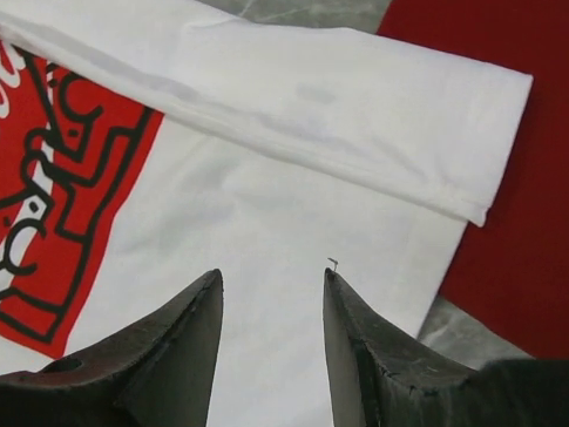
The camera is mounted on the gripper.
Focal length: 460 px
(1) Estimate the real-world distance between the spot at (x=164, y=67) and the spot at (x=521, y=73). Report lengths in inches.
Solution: Estimated: 9.1 in.
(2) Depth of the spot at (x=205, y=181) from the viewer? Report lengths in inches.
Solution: Its depth is about 12.7 in.
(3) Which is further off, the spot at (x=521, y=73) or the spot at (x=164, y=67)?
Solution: That's the spot at (x=164, y=67).
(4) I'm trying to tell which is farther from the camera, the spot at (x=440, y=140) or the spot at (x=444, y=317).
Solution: That's the spot at (x=444, y=317).
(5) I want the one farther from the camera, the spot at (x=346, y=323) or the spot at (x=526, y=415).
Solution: I think the spot at (x=346, y=323).
